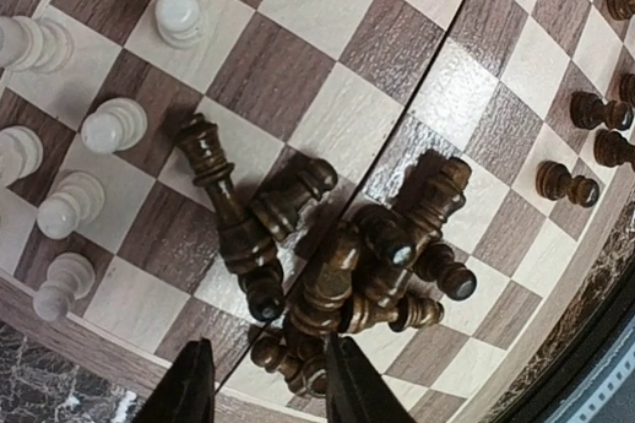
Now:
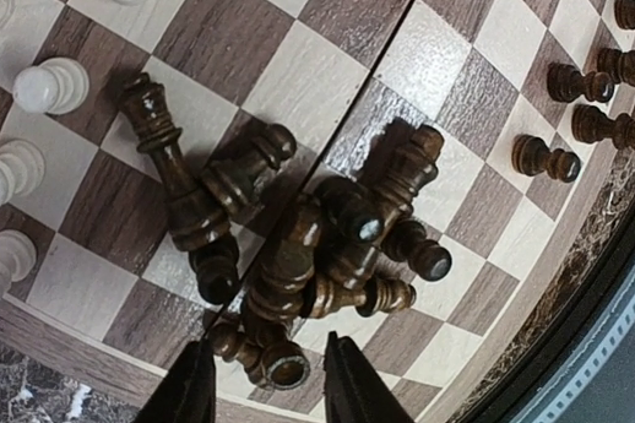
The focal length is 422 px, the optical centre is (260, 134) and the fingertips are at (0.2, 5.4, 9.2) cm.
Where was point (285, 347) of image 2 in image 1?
[324, 359]
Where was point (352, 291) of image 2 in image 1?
[385, 308]
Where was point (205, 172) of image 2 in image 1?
[254, 202]
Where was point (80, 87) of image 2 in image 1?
[139, 126]
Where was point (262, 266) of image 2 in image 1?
[305, 286]
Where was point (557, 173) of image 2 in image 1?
[577, 199]
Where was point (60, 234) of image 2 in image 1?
[118, 257]
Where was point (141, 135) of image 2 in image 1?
[197, 171]
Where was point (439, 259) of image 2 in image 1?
[465, 280]
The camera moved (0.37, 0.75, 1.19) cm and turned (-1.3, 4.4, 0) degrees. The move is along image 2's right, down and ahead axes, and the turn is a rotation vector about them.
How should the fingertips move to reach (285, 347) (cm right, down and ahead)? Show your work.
Match in image 1: (324, 359)
Lens distortion: too large to triangulate
Estimated depth: about 10.7 cm
Right of the camera: about 0.7 cm
Down from the camera: about 5.9 cm
Offset = (right, down, depth) - fingertips = (0.7, 5.9, 10.7) - (0.2, 5.4, 9.2) = (0.5, 0.5, 1.5) cm
Is that point where the fingertips would close? maybe
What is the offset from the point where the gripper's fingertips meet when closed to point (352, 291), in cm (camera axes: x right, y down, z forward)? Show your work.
Match in image 1: (385, 308)
Lens distortion: too large to triangulate
Estimated depth: about 12.1 cm
Right of the camera: about 2.8 cm
Down from the camera: about 4.8 cm
Offset = (right, down, depth) - fingertips = (2.8, 4.8, 12.1) - (0.2, 5.4, 9.2) = (2.6, -0.6, 2.9) cm
Is that point where the fingertips would close? no
